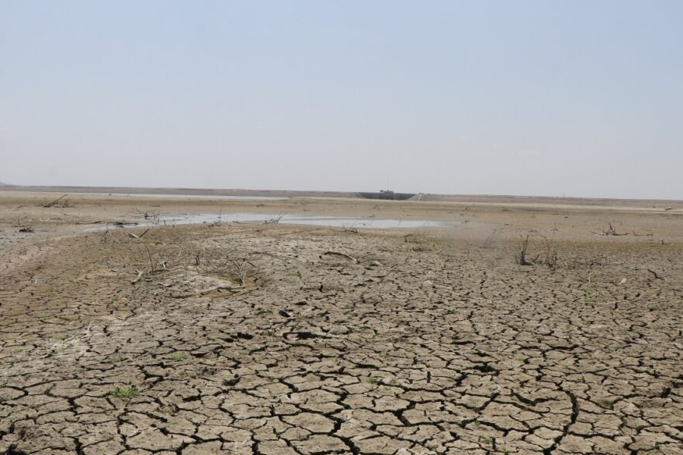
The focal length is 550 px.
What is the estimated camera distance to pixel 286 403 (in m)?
3.88

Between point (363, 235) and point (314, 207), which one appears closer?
point (363, 235)

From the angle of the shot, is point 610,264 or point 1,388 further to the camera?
point 610,264

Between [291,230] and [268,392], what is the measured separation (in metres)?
9.69

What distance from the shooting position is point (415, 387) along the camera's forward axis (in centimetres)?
418

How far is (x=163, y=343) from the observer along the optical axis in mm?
5199

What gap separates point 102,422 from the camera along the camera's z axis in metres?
3.51

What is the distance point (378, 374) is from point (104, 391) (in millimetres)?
2076

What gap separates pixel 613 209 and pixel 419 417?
34672mm

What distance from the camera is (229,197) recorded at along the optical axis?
2331 inches

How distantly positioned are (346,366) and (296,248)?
19.7ft

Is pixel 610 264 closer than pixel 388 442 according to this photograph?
No

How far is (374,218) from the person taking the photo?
21.7 meters

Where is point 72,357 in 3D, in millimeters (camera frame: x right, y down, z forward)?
(-2337, 1132, 4756)

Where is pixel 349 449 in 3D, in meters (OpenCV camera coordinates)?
(0.05, 1.34, 3.29)

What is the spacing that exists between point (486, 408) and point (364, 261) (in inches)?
228

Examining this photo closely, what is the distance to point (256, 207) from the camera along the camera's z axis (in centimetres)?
2742

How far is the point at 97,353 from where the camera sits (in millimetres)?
4903

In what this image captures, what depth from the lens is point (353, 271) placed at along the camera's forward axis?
28.3 ft

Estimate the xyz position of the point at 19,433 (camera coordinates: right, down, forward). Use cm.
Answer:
(-196, 125, 333)

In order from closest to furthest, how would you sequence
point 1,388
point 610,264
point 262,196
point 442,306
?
1. point 1,388
2. point 442,306
3. point 610,264
4. point 262,196

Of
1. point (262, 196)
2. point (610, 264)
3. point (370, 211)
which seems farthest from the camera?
point (262, 196)

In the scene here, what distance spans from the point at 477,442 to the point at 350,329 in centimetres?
246
